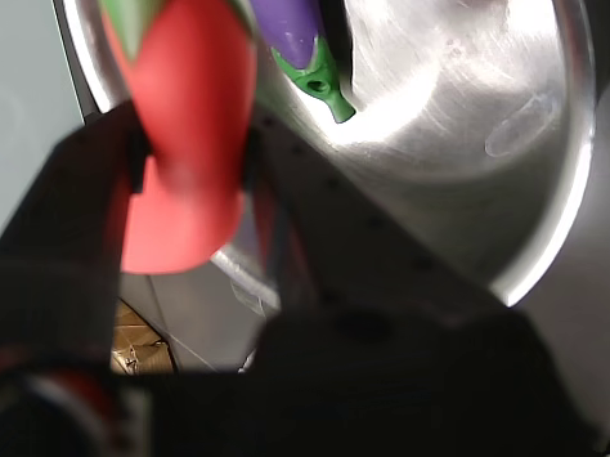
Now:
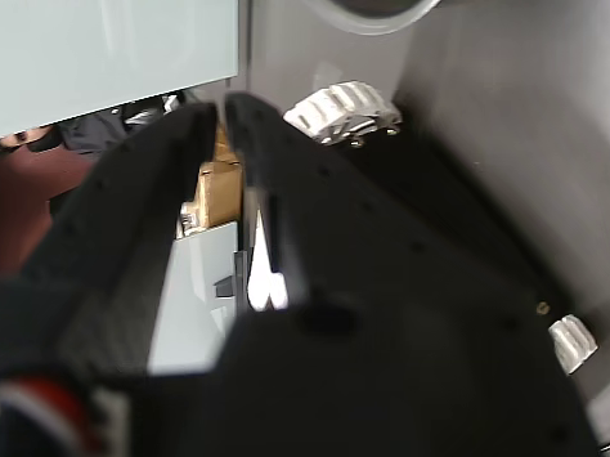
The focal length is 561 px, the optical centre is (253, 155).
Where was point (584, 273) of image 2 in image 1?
out of view
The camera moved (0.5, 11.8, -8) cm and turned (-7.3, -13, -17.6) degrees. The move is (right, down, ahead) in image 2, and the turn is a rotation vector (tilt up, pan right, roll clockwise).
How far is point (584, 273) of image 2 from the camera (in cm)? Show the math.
Same point in image 1: out of view, so can't triangulate
Depth ≈ 27.9 cm
